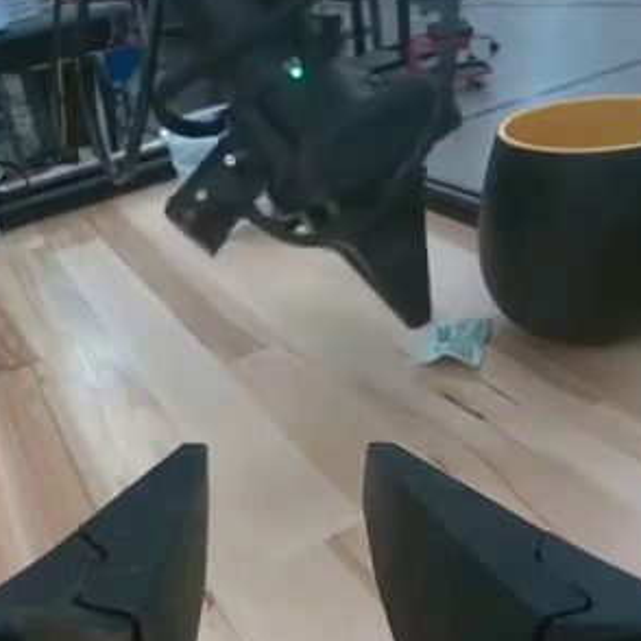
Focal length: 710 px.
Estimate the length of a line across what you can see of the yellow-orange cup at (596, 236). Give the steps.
Actual size: about 12.9 cm
Edge pixels: (596, 97), (596, 345)
Size in the image = 345 - 97 = 248 px
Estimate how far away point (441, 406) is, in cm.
34.4
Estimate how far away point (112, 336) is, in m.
0.471
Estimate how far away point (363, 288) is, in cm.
46.4
